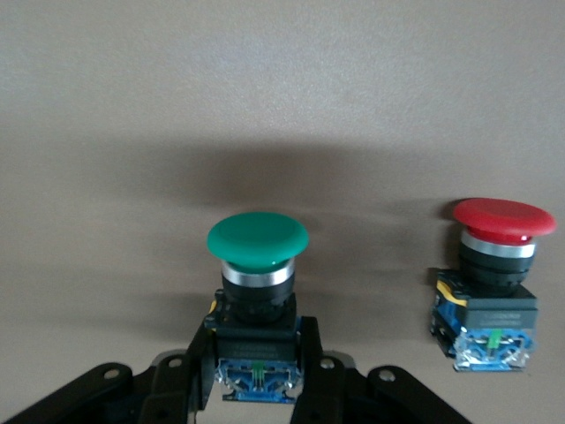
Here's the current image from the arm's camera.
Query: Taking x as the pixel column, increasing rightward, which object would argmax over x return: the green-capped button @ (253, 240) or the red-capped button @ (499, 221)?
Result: the red-capped button
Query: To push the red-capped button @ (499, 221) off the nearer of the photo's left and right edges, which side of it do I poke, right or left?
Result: left
